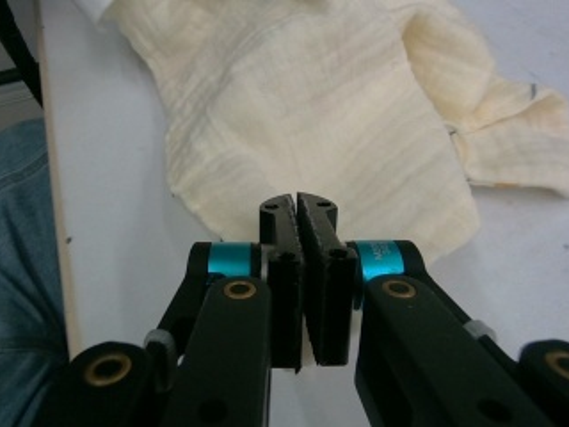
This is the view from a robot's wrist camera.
the cloth seen at (x=304, y=98) farther than point (x=228, y=308) by	0.104 metres
point (x=127, y=306) compared to point (x=331, y=242), nearer	point (x=331, y=242)
point (x=317, y=89) z-depth	0.167 metres
estimated 3D distance, the cloth seen at (x=304, y=98) to point (x=331, y=242)	0.101 metres
est. distance point (x=489, y=253) to point (x=317, y=89)	0.098 metres
point (x=489, y=253) camera distance	0.165 metres
